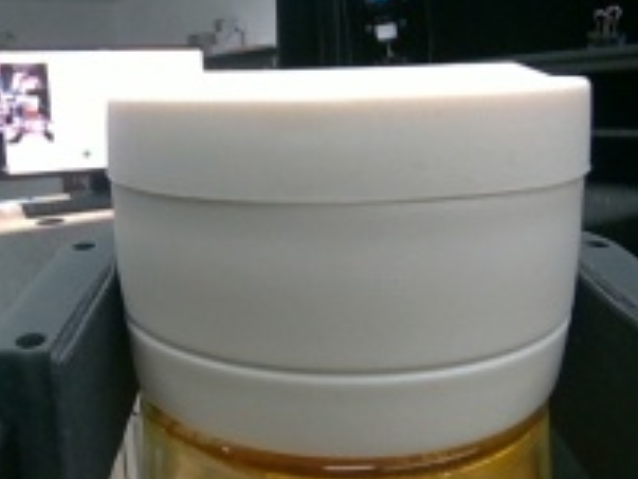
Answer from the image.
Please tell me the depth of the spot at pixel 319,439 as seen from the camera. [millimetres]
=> Maybe 65 mm.
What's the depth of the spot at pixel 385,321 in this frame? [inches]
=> That's 2.5 in.
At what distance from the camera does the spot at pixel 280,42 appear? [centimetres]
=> 135.4 cm, roughly.
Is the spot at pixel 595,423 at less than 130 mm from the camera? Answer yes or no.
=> yes
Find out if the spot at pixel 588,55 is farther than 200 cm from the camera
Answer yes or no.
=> no
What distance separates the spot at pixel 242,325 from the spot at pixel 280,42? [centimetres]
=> About 135.2 cm apart.
